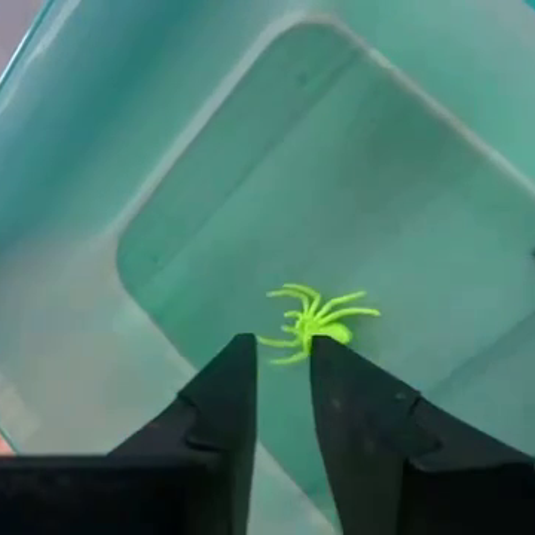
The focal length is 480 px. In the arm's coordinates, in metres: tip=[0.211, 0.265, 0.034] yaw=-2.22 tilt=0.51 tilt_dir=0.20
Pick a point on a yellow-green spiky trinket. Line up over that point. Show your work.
Yellow-green spiky trinket: at (318, 315)
Going straight down, the gripper lands at: (321, 334)
Error right in the image ≈ 0.000 m
Error up in the image ≈ 0.005 m
Image right, in the arm's axes = (cos(yaw), sin(yaw)) = (cos(-2.22), sin(-2.22)) = (-0.605, -0.797)
Image up, in the arm's axes = (-sin(yaw), cos(yaw)) = (0.797, -0.605)
Move = error right × image right + error up × image up = 0.000 × (-0.605, -0.797) + 0.005 × (0.797, -0.605) = (0.004, -0.003) m
Goal = tip + move = (0.211, 0.265) + (0.004, -0.003) = (0.215, 0.262) m
Distance to move = √(0.004² + (-0.003)²) = 0.005 m
Lined up to begin with (within 0.02 m)? 0.005 < 0.02, so yes
